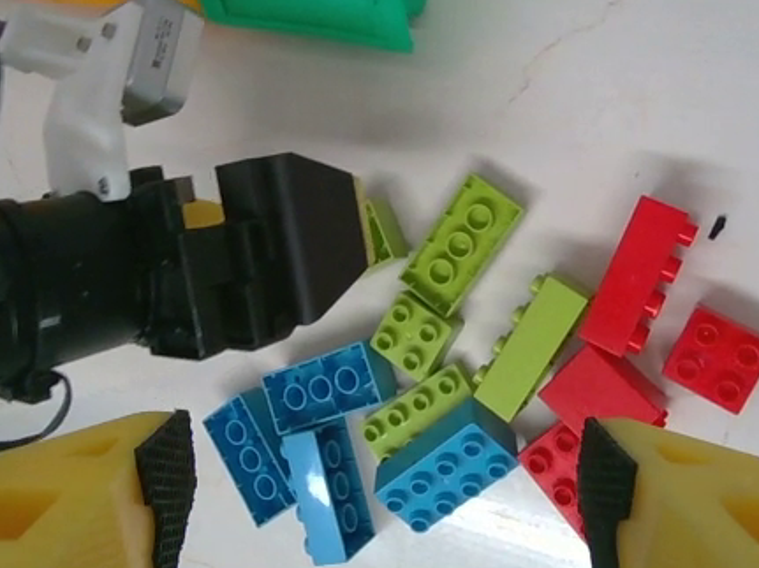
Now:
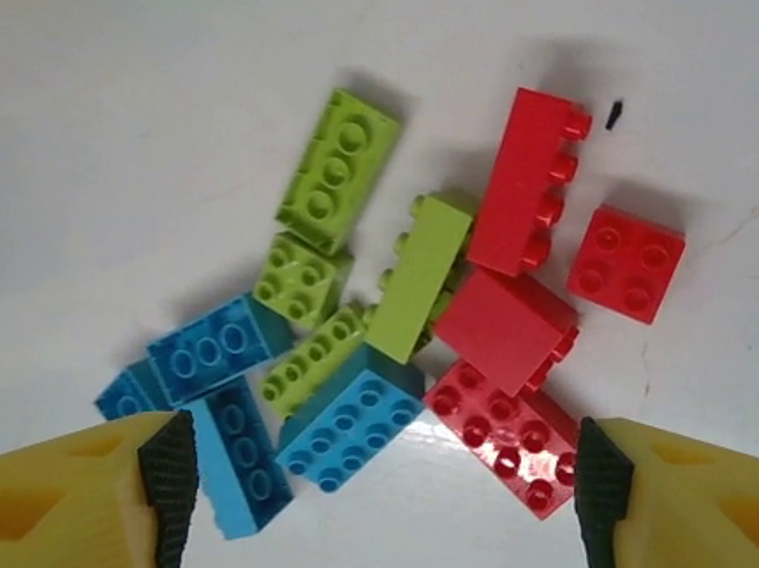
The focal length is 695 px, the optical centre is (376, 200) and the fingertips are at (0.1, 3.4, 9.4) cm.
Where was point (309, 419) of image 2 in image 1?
[410, 461]
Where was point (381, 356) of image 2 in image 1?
[487, 412]
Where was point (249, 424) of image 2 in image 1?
[344, 460]
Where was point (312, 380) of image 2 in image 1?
[413, 427]
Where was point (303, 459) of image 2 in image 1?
[401, 498]
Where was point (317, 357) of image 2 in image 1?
[421, 407]
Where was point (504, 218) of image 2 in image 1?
[617, 304]
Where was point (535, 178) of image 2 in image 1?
[648, 273]
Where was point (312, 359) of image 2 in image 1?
[415, 408]
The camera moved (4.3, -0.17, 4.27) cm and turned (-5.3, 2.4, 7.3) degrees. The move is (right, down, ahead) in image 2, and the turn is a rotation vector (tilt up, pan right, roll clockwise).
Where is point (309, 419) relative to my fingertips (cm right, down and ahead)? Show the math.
Match in image 1: (410, 461)
Lens distortion: small
Corrected for the turn = (410, 461) rotated by (5.3, -2.4, -7.3) degrees = (408, 385)
Disparity in x = 408 - 309 = 99 px
Pixels from centre = 408 - 376 = 32 px
Depth = (focal length * move right - pixels from centre * move ahead) / disparity = (695 * 4.3 - 32 * 4.27) / 99 = (2988.5 - 136.64) / 99 = 2851.86 / 99 = 28.8 cm
Right of the camera = (x - centre x) * depth / focal length = (309 - 376) * 28.8 / 695 = -2.8 cm
Down from the camera = (y - centre y) * depth / focal length = (419 - 200) * 28.8 / 695 = 9.1 cm
From the fingertips = (right, down, depth) - fingertips = (-2.8, 9.1, 28.8) - (0.1, 3.4, 9.4) = (-2.9, 5.7, 19.4) cm
Would closing now pinch that exact spot? no
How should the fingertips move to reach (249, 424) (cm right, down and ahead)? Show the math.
Match in image 1: (344, 460)
Lens distortion: small
Corrected for the turn = (344, 460) rotated by (5.3, -2.4, -7.3) degrees = (345, 393)
Disparity in x = 345 - 249 = 96 px
Pixels from centre = 345 - 376 = -31 px
Depth = (focal length * move right - pixels from centre * move ahead) / disparity = (695 * 4.3 - (-31) * 4.27) / 96 = (2988.5 - (-132.37)) / 96 = 3120.87 / 96 = 32.5 cm
Right of the camera = (x - centre x) * depth / focal length = (249 - 376) * 32.5 / 695 = -5.9 cm
Down from the camera = (y - centre y) * depth / focal length = (424 - 200) * 32.5 / 695 = 10.5 cm
From the fingertips = (right, down, depth) - fingertips = (-5.9, 10.5, 32.5) - (0.1, 3.4, 9.4) = (-6.0, 7.1, 23.1) cm
Would closing now pinch that exact spot? no
